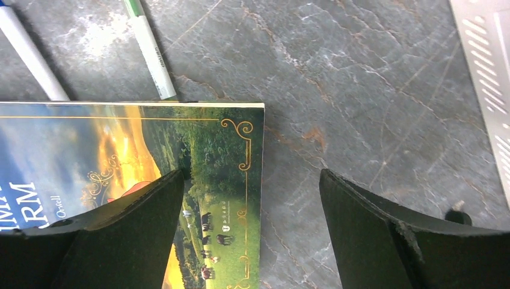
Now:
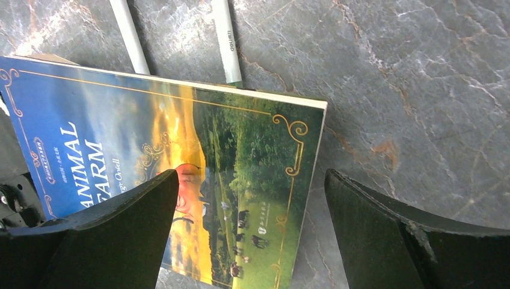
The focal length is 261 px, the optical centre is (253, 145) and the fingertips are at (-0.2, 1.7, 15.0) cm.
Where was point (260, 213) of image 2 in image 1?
[221, 212]
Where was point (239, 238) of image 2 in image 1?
[205, 241]
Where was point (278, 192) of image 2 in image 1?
[235, 188]
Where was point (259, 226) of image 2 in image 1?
[222, 224]
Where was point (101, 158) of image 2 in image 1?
[35, 198]
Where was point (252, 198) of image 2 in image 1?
[212, 200]
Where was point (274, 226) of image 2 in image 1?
[236, 221]
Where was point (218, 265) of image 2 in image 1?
[189, 273]
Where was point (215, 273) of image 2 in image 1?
[186, 282]
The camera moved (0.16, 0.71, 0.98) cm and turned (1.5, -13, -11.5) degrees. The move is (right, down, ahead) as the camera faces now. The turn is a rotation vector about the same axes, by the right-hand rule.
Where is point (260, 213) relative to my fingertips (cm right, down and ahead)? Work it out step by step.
In image 1: (221, 212)
Lens distortion: small
Without the rotation = (221, 212) rotated by (-1.5, 13, 11.5) degrees = (267, 217)
Parallax in x = 267 - 260 = 7 px, too small to triangulate
Depth ~ 14.9 cm
Right of the camera = (x - centre x) * depth / focal length = (260 - 253) * 14.9 / 261 = 0.4 cm
Down from the camera = (y - centre y) * depth / focal length = (213 - 145) * 14.9 / 261 = 3.9 cm
From the fingertips = (right, down, depth) - fingertips = (0.4, 3.9, 14.9) - (-0.2, 1.7, 15.0) = (0.6, 2.2, -0.1) cm
Would closing now pinch that exact spot? maybe
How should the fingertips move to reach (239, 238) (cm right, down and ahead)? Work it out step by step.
In image 1: (205, 241)
Lens distortion: small
Without the rotation = (205, 241) rotated by (-1.5, 13, 11.5) degrees = (246, 241)
Parallax in x = 246 - 239 = 7 px, too small to triangulate
Depth ~ 16.2 cm
Right of the camera = (x - centre x) * depth / focal length = (239 - 253) * 16.2 / 261 = -0.9 cm
Down from the camera = (y - centre y) * depth / focal length = (238 - 145) * 16.2 / 261 = 5.8 cm
From the fingertips = (right, down, depth) - fingertips = (-0.9, 5.8, 16.2) - (-0.2, 1.7, 15.0) = (-0.7, 4.1, 1.2) cm
Would closing now pinch that exact spot? no
